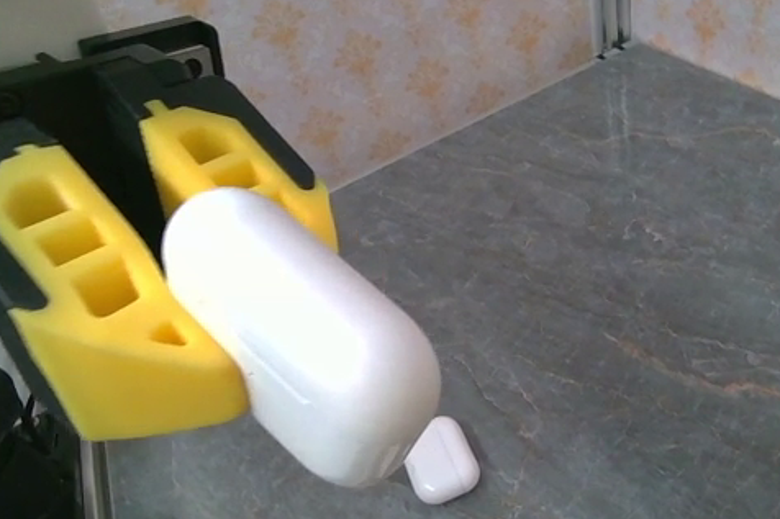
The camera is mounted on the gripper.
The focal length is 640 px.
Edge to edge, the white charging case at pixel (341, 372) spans 2.9cm.
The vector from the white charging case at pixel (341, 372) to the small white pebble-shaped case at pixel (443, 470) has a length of 32.2cm.
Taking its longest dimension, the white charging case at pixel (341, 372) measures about 6.0cm.
